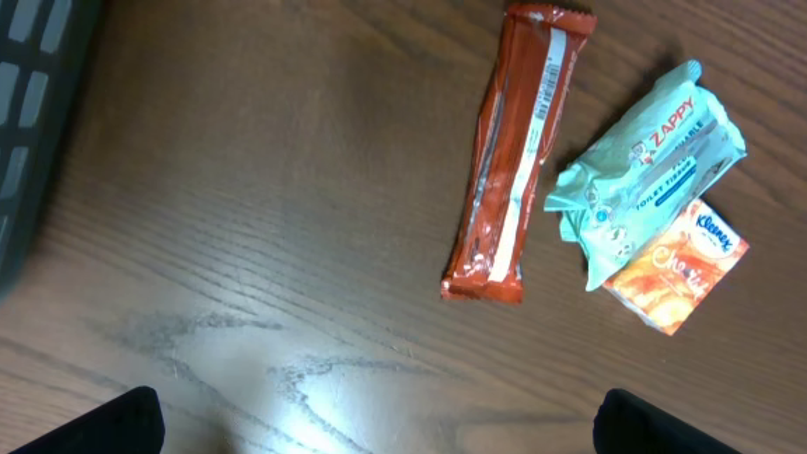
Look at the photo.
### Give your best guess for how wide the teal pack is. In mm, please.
60 mm

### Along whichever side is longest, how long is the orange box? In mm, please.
73 mm

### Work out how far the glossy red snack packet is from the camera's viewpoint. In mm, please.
254 mm

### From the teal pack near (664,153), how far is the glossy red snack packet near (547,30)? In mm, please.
96 mm

